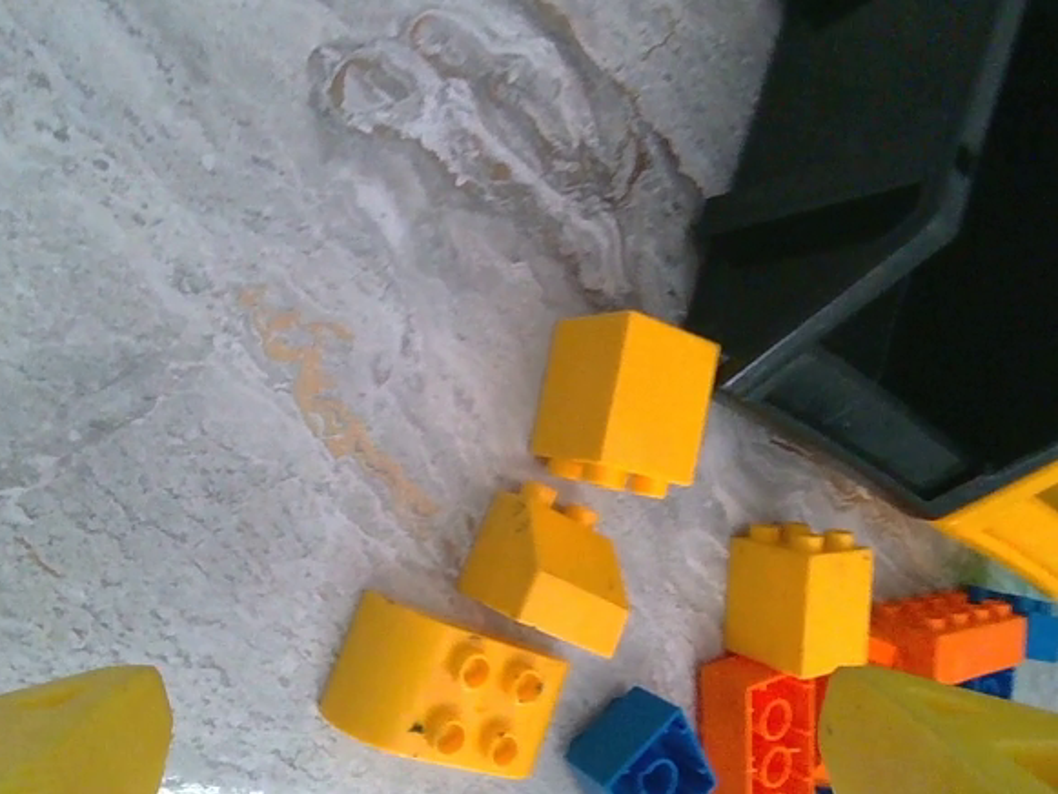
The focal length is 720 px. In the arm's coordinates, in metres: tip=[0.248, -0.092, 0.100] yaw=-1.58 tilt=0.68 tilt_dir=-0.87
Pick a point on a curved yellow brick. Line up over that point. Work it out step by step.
Curved yellow brick: at (445, 683)
Where the gripper would land: (301, 580)
Offset right in the image: about 0.028 m
Offset up in the image: about -0.024 m
Image right, in the arm's axes = (cos(yaw), sin(yaw)) = (cos(-1.58), sin(-1.58)) = (-0.009, -1.000)
Image up, in the arm's axes = (-sin(yaw), cos(yaw)) = (1.000, -0.009)
Move = offset right * image right + offset up * image up = 0.028 * (-0.009, -1.000) + (-0.024) * (1.000, -0.009) = (-0.024, -0.028) m
Target = tip + move = (0.248, -0.092) + (-0.024, -0.028) = (0.224, -0.120) m
Length of the move = sqrt((-0.024)^2 + (-0.028)^2) = 0.037 m
Lined up already (within 0.02 m)? 0.037 >= 0.02, so no
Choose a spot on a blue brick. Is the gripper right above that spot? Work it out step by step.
Blue brick: at (654, 771)
Where the gripper would land: (301, 580)
Offset right in the image: about 0.098 m
Offset up in the image: about -0.064 m
Image right, in the arm's axes = (cos(yaw), sin(yaw)) = (cos(-1.58), sin(-1.58)) = (-0.009, -1.000)
Image up, in the arm's axes = (-sin(yaw), cos(yaw)) = (1.000, -0.009)
Move = offset right * image right + offset up * image up = 0.098 * (-0.009, -1.000) + (-0.064) * (1.000, -0.009) = (-0.065, -0.097) m
Target = tip + move = (0.248, -0.092) + (-0.065, -0.097) = (0.183, -0.189) m
Length of the move = sqrt((-0.065)^2 + (-0.097)^2) = 0.117 m
Lined up (within 0.02 m)? 0.117 >= 0.02, so no
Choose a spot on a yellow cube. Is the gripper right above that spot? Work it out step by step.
Yellow cube: at (625, 403)
Where the gripper would land: (301, 580)
Offset right in the image: about 0.071 m
Offset up in the image: about 0.042 m
Image right, in the arm's axes = (cos(yaw), sin(yaw)) = (cos(-1.58), sin(-1.58)) = (-0.009, -1.000)
Image up, in the arm's axes = (-sin(yaw), cos(yaw)) = (1.000, -0.009)
Move = offset right * image right + offset up * image up = 0.071 * (-0.009, -1.000) + 0.042 * (1.000, -0.009) = (0.041, -0.071) m
Target = tip + move = (0.248, -0.092) + (0.041, -0.071) = (0.289, -0.163) m
Length of the move = sqrt(0.041^2 + (-0.071)^2) = 0.082 m
Lined up (within 0.02 m)? 0.082 >= 0.02, so no
